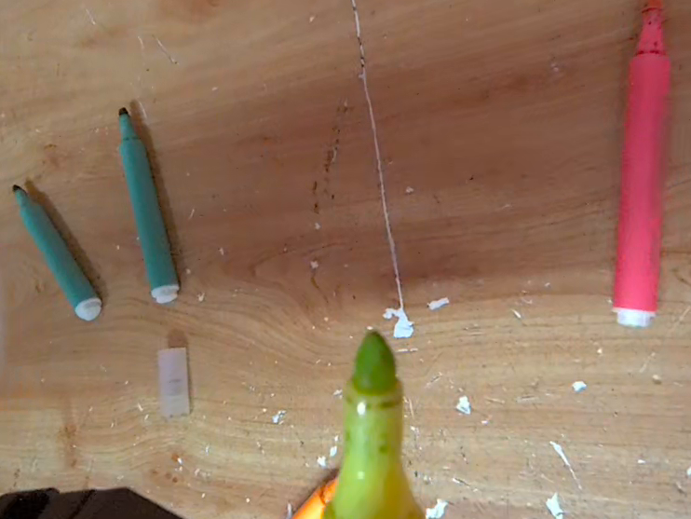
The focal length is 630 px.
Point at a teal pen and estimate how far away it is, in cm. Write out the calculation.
Position in the image: (149, 222)
Edges: (123, 108), (167, 302)
Span in the image = √((167 - 123)² + (302 - 108)²) = 199 px
Real span ≈ 12.3 cm
Distance = focal length × real span / span in the image = 630 × 12.3 / 199 = 38.9 cm
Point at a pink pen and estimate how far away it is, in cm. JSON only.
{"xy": [646, 109], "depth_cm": 24.3}
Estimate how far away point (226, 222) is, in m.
0.356
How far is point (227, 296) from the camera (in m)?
0.349
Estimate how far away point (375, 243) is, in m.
0.307
